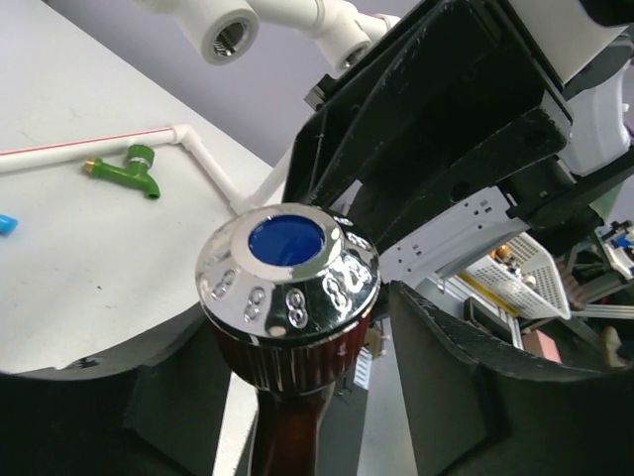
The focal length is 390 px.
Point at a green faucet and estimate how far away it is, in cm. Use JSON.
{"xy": [133, 176], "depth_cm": 57.6}
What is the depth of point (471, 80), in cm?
14.8
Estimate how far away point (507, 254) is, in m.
1.140
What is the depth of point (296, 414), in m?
0.104
